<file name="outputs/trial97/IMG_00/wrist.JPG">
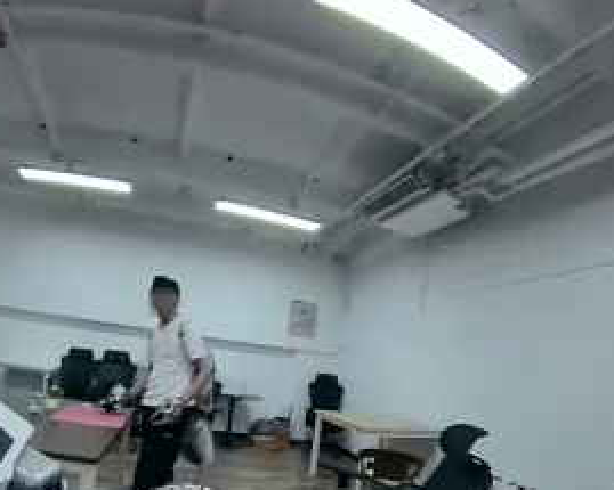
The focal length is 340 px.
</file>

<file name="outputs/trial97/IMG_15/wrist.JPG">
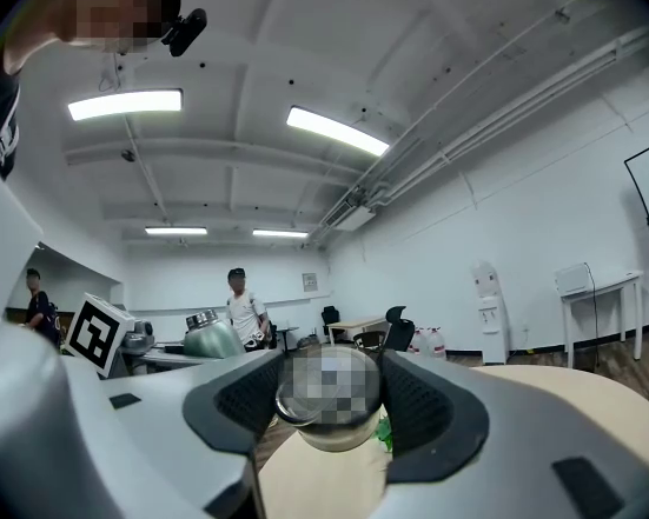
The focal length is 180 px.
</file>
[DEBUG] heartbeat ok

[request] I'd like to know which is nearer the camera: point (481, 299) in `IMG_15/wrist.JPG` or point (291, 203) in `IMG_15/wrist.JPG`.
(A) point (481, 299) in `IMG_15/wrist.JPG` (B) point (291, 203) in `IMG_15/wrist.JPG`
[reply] (A) point (481, 299) in `IMG_15/wrist.JPG`
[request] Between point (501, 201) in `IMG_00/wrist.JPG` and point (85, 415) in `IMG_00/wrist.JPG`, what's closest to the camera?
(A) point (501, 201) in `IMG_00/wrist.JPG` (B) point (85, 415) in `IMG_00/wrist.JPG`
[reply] (B) point (85, 415) in `IMG_00/wrist.JPG`
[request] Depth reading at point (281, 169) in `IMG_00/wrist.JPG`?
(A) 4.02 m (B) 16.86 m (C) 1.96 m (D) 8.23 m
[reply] (A) 4.02 m
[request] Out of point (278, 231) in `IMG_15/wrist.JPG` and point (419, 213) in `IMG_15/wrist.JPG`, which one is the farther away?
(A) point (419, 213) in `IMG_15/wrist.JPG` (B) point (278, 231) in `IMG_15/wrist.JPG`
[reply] (B) point (278, 231) in `IMG_15/wrist.JPG`
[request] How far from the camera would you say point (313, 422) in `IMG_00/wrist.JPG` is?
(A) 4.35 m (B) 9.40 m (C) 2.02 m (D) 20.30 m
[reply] (A) 4.35 m
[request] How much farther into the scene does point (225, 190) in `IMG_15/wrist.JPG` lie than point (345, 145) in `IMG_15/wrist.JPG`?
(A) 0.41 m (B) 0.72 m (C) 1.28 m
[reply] (A) 0.41 m
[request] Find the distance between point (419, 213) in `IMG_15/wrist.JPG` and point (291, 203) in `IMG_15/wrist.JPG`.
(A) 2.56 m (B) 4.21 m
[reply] (A) 2.56 m
